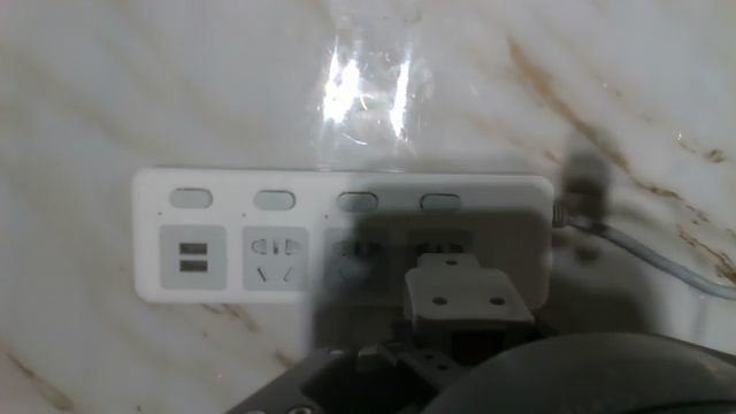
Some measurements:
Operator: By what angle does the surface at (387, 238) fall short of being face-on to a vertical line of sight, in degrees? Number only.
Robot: 2
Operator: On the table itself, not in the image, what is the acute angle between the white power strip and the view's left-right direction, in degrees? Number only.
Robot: 1
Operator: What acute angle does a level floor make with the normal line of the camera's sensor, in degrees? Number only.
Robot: 84
